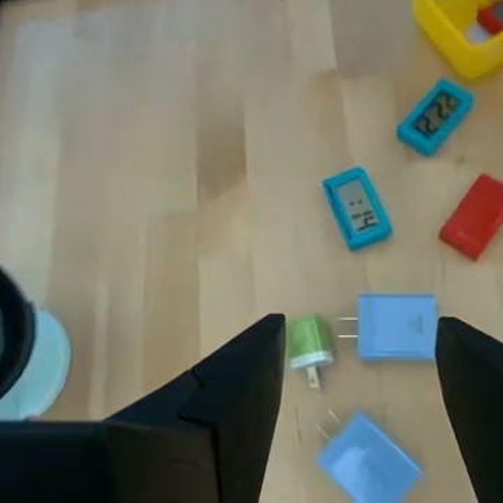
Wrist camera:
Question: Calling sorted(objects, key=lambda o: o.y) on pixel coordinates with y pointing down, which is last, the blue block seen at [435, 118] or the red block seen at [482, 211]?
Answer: the red block

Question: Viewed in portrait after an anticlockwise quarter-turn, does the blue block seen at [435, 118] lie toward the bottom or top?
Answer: top

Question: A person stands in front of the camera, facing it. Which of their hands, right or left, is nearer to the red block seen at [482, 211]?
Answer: left

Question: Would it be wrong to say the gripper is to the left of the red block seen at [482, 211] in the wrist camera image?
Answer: no

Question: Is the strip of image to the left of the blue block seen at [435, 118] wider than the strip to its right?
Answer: yes

